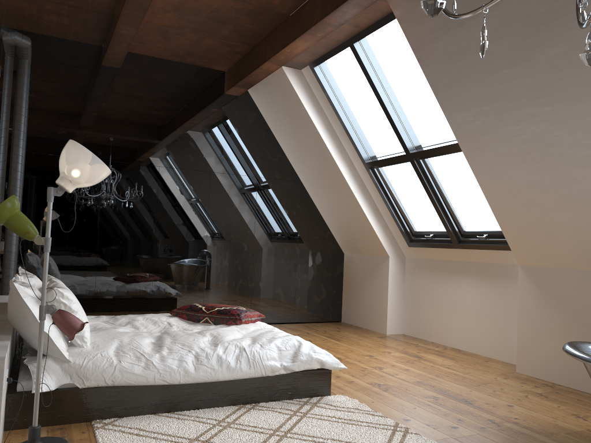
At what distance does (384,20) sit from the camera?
4.63 m

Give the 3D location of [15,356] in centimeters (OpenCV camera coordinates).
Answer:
(-203, 97, 370)

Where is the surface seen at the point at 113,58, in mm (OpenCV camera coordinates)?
(-2093, -1874, 5884)

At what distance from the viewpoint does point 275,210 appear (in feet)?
23.3

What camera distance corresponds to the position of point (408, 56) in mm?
4758

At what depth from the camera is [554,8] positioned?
3.22 m

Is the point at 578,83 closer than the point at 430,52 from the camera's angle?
Yes

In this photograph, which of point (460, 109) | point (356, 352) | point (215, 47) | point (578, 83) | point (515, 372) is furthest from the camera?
point (215, 47)

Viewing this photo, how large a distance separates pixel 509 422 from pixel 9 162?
18.0 ft

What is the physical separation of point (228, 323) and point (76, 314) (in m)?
1.44

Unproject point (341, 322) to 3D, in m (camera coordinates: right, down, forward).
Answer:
(0.67, 1.47, 7.44)

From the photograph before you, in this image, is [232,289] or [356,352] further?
[232,289]

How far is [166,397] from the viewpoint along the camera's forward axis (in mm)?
3205

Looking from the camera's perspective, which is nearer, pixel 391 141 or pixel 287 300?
pixel 391 141

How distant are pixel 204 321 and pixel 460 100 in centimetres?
285

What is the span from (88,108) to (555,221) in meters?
5.11

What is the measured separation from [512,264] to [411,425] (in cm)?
265

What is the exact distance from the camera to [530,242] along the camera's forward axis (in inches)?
179

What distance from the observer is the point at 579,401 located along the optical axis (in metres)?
3.91

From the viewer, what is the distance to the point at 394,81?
509cm

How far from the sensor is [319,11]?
178 inches

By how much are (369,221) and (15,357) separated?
4197 mm

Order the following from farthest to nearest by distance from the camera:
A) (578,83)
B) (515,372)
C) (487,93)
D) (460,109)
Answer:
(515,372)
(460,109)
(487,93)
(578,83)
